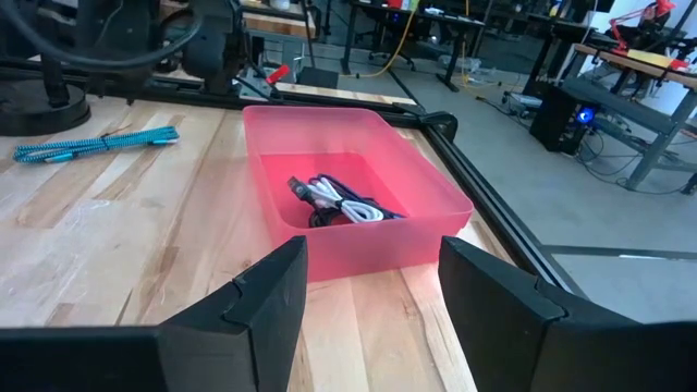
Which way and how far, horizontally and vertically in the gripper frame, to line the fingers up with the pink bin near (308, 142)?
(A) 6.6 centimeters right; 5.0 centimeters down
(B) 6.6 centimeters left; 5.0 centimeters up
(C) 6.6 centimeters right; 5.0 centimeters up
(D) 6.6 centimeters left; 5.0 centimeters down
D
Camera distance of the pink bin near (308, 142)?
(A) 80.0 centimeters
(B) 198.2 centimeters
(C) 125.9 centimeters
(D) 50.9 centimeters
D
